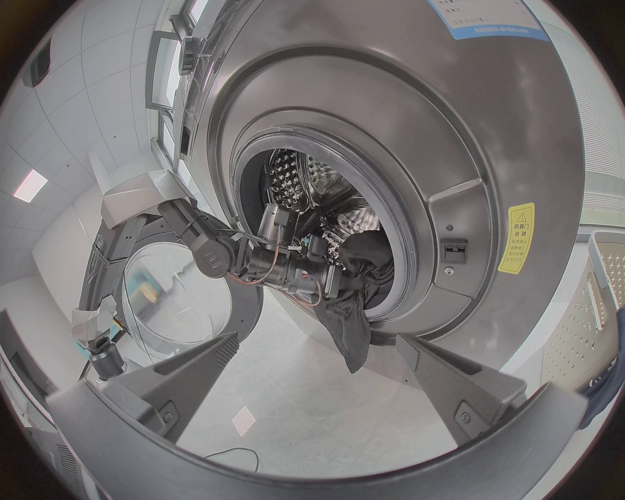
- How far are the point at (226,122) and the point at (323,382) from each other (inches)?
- 27.0 in
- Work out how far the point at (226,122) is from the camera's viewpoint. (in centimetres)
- 17.5 cm
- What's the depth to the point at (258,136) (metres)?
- 0.160 m
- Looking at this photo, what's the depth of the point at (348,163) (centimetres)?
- 12.3 cm
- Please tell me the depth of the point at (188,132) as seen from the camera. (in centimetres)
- 23.2 cm
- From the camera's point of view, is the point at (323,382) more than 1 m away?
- no
